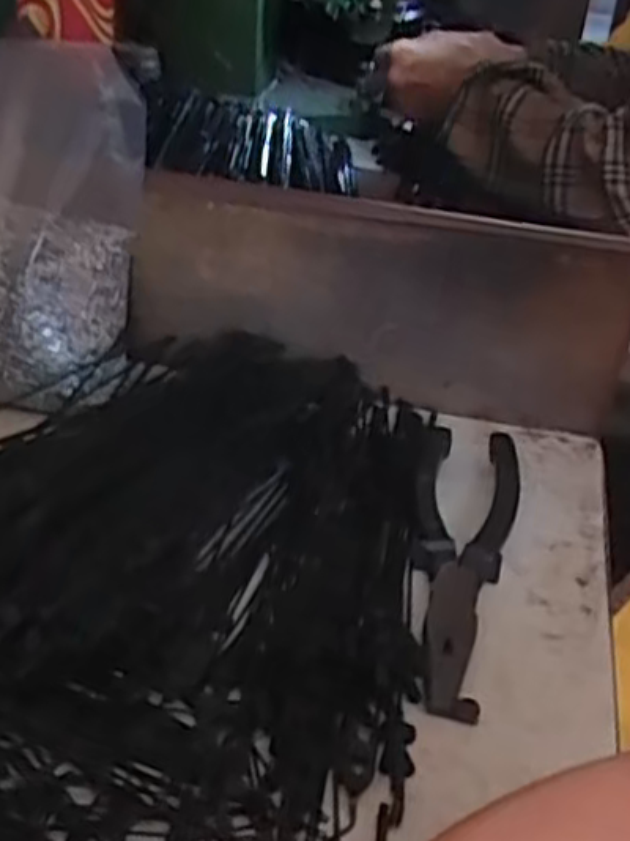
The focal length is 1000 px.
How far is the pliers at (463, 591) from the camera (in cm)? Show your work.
Edge pixels: (450, 431), (442, 718)
True span across the view ≈ 13.5 cm
Span in the image = √((450 - 442)² + (718 - 431)²) = 287 px
Distance from the camera = focal length · true span / span in the image = 1000 · 13.5 / 287 = 47.0 cm
